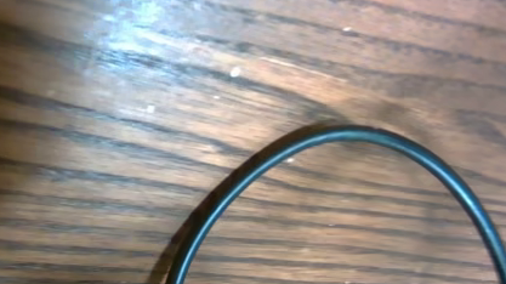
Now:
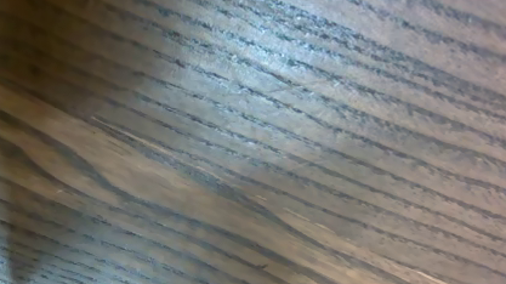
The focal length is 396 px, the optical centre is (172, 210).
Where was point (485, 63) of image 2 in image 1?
out of view
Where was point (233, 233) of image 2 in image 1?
out of view
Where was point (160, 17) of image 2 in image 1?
out of view
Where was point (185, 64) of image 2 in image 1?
out of view
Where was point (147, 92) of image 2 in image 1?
out of view
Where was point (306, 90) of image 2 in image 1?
out of view
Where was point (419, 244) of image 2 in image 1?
out of view
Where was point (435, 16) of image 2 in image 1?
out of view
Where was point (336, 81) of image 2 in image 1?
out of view
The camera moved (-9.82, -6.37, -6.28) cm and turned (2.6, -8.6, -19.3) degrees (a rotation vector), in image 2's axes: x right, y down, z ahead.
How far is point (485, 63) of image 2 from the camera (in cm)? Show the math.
In image 1: out of view, so can't triangulate
Depth by eye ~ 10.2 cm
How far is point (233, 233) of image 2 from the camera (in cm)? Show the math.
In image 1: out of view, so can't triangulate
Depth by eye ~ 11.5 cm
